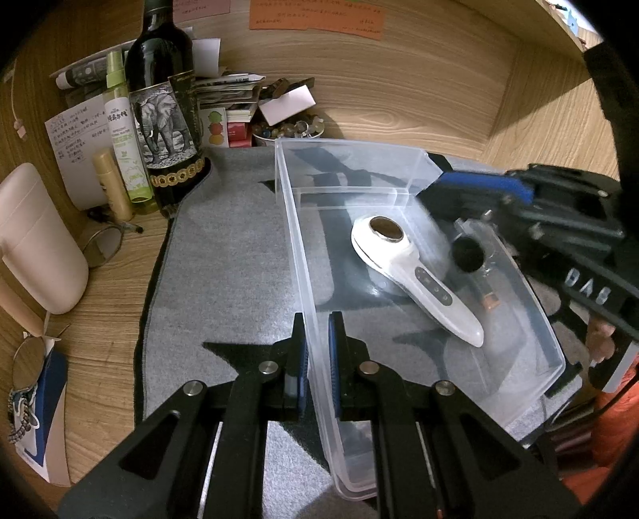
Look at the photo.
What is the direct line distance between the point at (506, 201) and the point at (166, 98) in centimetres? Return JSON. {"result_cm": 25.4}
Along the viewing direction, how far away is the point at (273, 242) in centimetres? Return JSON. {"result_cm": 22.8}
Distance of the point at (506, 201) from the lens in centimetres? Return JSON. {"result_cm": 8.4}
